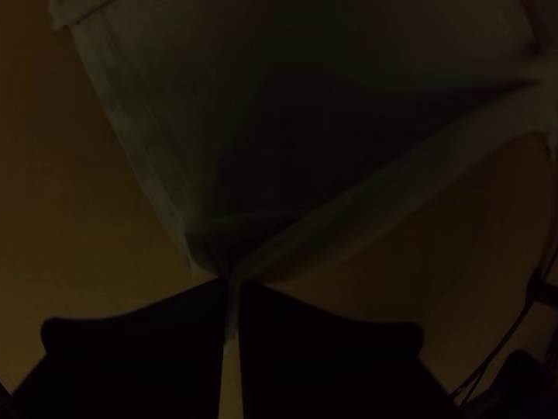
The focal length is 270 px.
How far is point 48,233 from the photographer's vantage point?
0.419 ft

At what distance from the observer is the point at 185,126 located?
14.0 centimetres

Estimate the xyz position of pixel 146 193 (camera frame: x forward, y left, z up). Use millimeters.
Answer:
(139, 75, 9)

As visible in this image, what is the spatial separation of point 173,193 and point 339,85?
0.394 feet

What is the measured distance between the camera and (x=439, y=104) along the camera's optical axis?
15.7 centimetres

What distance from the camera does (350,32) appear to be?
0.15 metres

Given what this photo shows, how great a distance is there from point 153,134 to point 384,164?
13.5 centimetres

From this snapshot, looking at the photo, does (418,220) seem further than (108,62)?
Yes

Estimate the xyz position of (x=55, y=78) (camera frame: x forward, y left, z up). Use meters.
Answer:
(0.121, 0.151, 0.095)

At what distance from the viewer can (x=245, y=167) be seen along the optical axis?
138mm

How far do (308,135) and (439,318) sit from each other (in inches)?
7.13

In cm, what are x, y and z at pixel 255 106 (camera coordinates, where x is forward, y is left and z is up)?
(14.5, 1.2, 5.9)

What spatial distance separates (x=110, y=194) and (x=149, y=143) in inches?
1.52

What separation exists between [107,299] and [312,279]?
130 mm

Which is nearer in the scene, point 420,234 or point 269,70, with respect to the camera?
point 269,70

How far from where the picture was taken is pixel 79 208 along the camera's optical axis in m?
0.13

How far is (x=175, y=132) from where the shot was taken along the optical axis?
140mm

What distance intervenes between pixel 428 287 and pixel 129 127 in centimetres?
23.3

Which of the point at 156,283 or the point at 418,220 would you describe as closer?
the point at 156,283

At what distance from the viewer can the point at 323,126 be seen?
0.14 metres

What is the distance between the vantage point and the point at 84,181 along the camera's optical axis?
13.2 cm
